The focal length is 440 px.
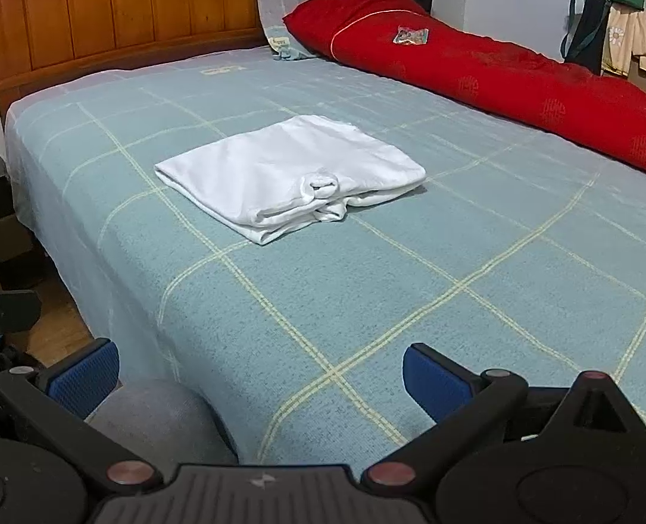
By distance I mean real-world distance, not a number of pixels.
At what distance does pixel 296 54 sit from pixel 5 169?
35.38 inches

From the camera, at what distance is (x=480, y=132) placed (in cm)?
77.9

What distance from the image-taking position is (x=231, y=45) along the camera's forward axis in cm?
130.0

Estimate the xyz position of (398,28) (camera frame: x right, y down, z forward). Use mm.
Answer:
(217, -624, 1079)

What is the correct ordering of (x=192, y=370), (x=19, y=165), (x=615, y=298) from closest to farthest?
(x=192, y=370) < (x=615, y=298) < (x=19, y=165)

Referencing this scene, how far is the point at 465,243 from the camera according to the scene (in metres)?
0.475

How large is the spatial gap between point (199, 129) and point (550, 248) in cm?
53.0

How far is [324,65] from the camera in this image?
1121 mm

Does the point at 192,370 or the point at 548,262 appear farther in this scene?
the point at 548,262

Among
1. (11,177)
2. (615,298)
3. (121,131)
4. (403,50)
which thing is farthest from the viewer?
(403,50)

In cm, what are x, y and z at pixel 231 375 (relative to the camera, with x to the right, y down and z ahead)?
(-6.4, 8.1, 30.8)

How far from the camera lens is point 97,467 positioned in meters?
0.058

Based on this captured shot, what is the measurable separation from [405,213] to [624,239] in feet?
1.105

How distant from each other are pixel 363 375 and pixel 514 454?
0.240 metres

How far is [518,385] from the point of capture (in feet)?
0.301

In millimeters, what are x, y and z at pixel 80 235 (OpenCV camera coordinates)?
(-305, -32, 506)

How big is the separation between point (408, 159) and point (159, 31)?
37.98 inches

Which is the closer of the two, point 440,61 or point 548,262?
point 548,262

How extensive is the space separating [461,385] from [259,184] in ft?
1.222

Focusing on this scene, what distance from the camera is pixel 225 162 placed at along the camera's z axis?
493mm

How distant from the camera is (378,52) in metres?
1.057

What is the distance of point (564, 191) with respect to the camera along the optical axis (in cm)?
62.3
